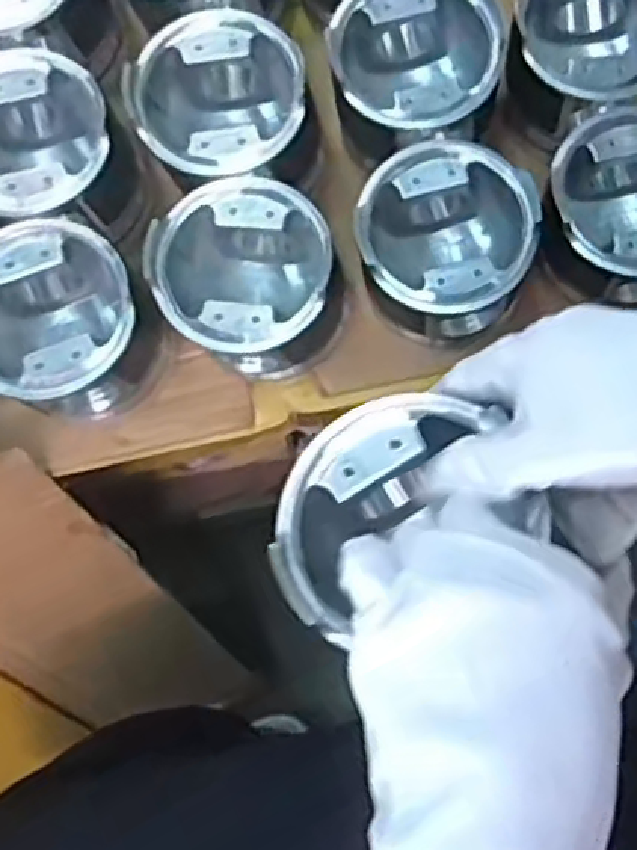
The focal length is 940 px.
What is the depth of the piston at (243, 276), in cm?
54.6
